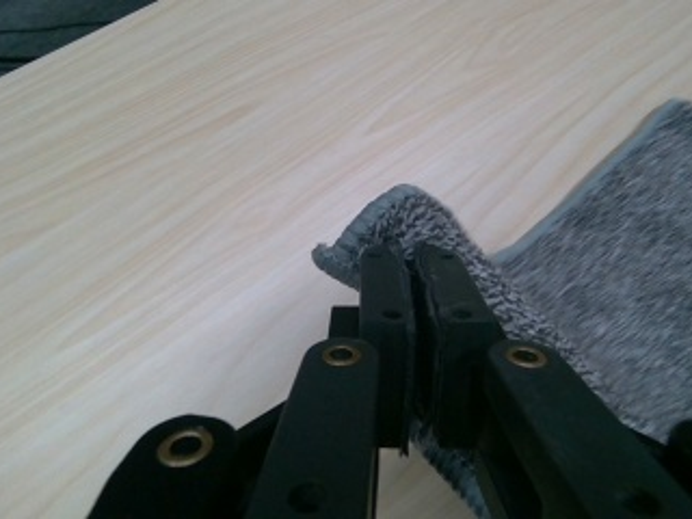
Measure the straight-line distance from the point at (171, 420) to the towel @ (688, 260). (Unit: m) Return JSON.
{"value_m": 0.232}
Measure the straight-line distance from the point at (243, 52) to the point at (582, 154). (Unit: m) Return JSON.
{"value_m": 0.201}
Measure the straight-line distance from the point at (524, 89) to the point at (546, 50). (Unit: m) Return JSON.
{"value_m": 0.034}
